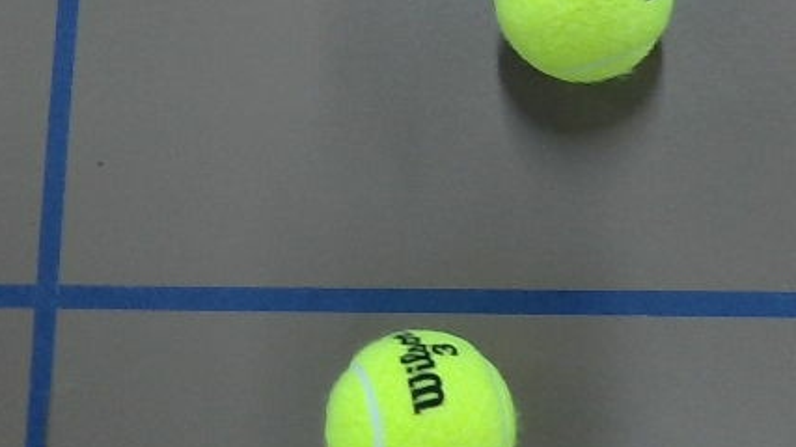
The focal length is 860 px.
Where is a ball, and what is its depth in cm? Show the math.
Position in the image: (420, 423)
Opposite edges: (325, 429), (515, 429)
Apparent size = 515 - 325 = 190 px
Physical size: about 6.7 cm
Depth = focal length * physical size / apparent size = 860 * 6.7 / 190 = 30.3 cm
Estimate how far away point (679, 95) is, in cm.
35.7
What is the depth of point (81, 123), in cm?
38.0
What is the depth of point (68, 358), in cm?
36.7
